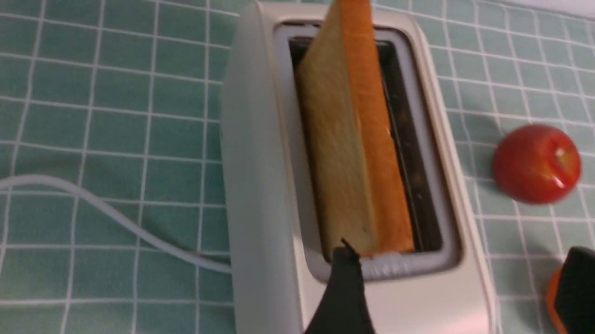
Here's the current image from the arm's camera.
[INFO] the surface at (366, 221) camera range (millimeters): 163
[INFO] the surface at (293, 178) depth (from camera) (millimeters): 210
[INFO] the surface at (323, 179)/the surface at (161, 27) closer to camera: surface at (323, 179)
[INFO] depth to the surface at (129, 275) (millimeters): 332
[INFO] the surface at (61, 313) or the surface at (410, 50) in front: surface at (410, 50)
